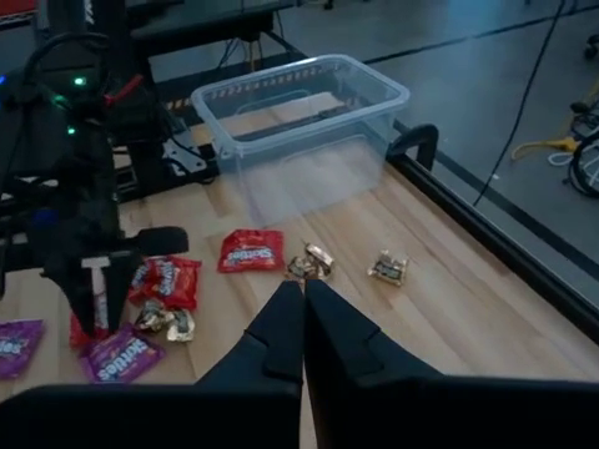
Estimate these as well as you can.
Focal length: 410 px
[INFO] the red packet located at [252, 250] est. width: 0.080 m.
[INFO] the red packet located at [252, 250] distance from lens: 0.531 m.
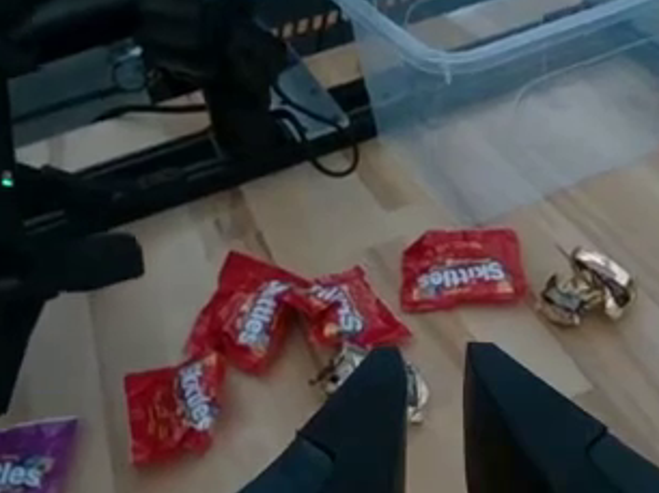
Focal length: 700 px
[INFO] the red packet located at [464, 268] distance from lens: 0.474 m.
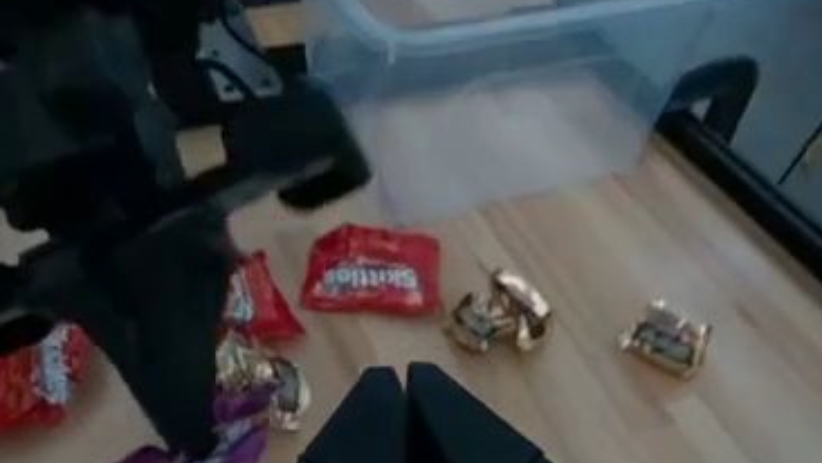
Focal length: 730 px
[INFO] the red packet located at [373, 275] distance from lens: 0.447 m.
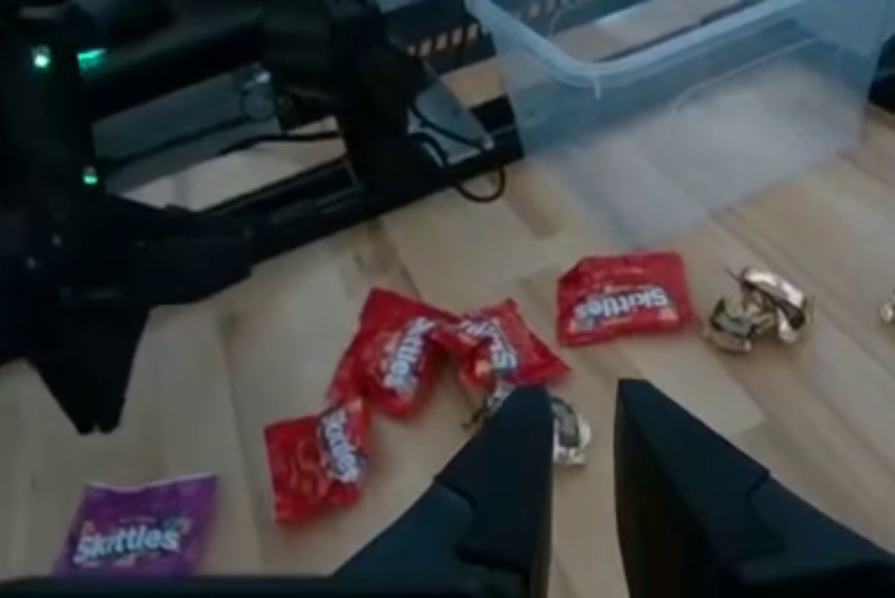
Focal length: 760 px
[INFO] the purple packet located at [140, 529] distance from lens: 0.408 m.
